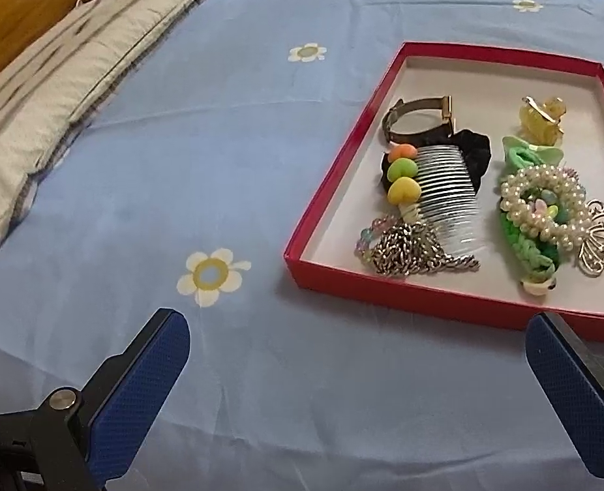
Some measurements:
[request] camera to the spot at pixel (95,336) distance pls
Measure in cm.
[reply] Approximately 25 centimeters.
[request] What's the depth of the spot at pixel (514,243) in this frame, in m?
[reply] Depth: 0.21 meters.
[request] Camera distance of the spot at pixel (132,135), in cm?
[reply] It's about 41 centimeters away.
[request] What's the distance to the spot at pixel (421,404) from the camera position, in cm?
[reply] It's 18 centimeters away.
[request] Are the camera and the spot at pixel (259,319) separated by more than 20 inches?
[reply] no
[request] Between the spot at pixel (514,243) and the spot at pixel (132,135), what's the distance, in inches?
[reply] That's roughly 15 inches.
